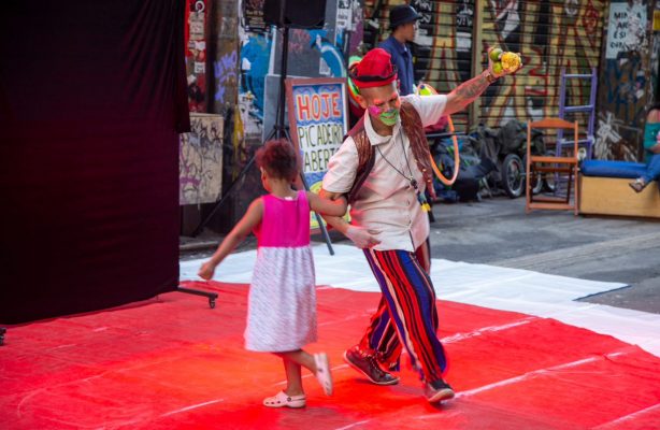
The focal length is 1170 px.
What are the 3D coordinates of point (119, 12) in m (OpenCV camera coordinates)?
(-1.34, -1.29, 7.46)

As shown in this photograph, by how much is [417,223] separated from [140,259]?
2.51 metres

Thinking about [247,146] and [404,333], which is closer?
[404,333]

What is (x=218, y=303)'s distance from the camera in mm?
8352

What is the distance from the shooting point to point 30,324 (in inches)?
286

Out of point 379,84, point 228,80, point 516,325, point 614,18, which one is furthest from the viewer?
point 614,18

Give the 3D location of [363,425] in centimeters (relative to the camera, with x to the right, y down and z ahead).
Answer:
(16, 98, 548)

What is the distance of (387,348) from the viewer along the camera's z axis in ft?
20.3

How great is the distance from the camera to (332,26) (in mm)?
12594

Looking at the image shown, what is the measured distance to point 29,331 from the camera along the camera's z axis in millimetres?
7289

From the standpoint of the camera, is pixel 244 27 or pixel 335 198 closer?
pixel 335 198

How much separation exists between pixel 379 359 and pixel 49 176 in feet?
7.89

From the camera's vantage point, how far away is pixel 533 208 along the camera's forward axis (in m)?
14.0

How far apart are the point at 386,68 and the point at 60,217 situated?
2504 millimetres

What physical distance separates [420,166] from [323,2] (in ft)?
15.9

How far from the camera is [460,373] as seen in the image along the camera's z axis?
648 cm

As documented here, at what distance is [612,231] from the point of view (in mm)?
12523

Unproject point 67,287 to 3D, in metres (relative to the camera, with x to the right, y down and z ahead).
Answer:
(-1.63, 0.45, 7.30)

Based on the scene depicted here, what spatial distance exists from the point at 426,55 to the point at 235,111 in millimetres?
4384

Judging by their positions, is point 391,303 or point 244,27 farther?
point 244,27

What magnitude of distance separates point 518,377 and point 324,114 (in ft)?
16.3

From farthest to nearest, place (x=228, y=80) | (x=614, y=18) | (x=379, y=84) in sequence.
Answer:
(x=614, y=18), (x=228, y=80), (x=379, y=84)

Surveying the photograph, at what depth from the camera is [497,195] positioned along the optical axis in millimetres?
15492
